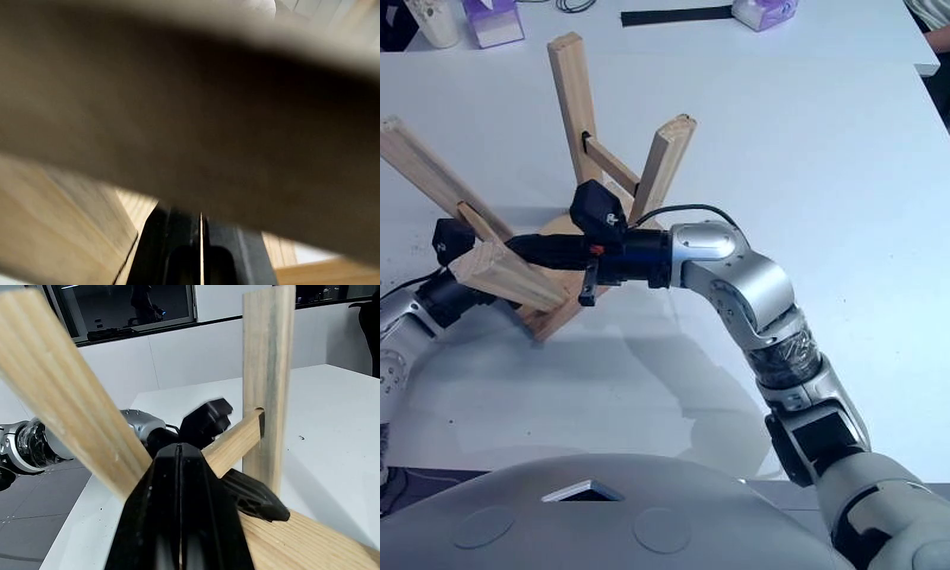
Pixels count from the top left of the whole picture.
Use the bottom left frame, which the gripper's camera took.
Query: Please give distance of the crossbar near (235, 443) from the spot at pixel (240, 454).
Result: 0.012 meters
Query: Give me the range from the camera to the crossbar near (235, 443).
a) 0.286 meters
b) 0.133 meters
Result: b) 0.133 meters
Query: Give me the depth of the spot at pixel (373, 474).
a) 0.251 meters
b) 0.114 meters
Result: a) 0.251 meters
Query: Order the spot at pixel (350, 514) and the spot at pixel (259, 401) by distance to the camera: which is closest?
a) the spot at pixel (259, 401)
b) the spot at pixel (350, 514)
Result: a) the spot at pixel (259, 401)
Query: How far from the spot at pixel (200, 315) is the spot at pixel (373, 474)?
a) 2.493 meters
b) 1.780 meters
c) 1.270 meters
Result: c) 1.270 meters
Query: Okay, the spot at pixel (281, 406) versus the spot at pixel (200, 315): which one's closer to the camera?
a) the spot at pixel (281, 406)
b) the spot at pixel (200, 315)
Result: a) the spot at pixel (281, 406)
